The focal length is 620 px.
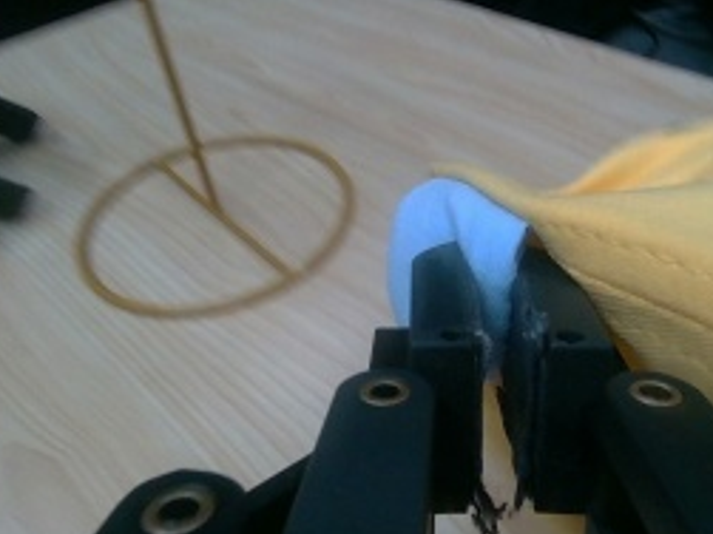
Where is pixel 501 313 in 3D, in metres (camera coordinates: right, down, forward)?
(0.024, 0.008, 0.100)

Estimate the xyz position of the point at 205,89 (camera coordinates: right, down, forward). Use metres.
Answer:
(-0.117, -0.140, 0.503)

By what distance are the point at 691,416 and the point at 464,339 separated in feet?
0.09

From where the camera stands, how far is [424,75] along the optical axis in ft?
1.58

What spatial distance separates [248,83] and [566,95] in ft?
0.81

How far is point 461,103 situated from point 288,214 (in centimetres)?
16.2

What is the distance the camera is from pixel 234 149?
43.5 cm

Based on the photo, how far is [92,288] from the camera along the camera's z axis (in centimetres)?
35.0

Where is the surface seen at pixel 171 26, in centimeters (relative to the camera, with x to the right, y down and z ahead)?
(-17.1, -22.5, 59.8)

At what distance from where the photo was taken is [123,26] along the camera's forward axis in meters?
0.61

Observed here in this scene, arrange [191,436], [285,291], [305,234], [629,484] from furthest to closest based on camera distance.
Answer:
[305,234], [285,291], [191,436], [629,484]

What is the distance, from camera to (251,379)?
29.2 centimetres

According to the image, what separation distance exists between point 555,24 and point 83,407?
62.21 inches

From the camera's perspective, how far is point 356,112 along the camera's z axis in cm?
45.3

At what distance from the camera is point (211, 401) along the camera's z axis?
0.938ft

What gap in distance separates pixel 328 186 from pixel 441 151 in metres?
0.08

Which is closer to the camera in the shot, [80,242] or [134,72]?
[80,242]

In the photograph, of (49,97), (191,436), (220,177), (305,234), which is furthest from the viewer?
(49,97)

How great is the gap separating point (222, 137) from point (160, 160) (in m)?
0.04

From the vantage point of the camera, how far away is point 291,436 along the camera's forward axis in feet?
0.88

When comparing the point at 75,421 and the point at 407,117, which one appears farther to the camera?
the point at 407,117

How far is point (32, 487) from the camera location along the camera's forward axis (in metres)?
0.27

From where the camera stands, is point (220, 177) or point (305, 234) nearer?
point (305, 234)
